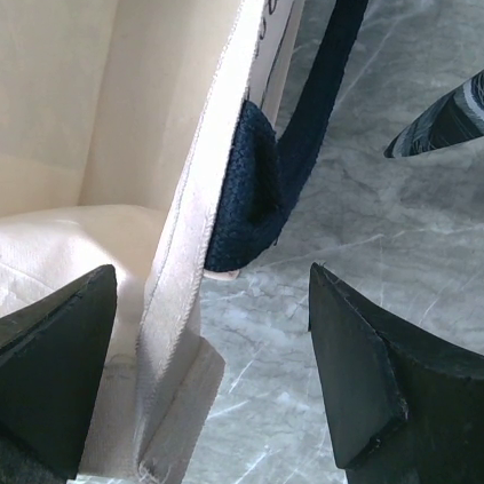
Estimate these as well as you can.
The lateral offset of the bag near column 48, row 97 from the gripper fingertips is 4.3 inches left.
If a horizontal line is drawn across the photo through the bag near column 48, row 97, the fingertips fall below it.
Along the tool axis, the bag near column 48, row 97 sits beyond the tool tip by 6.3 inches.
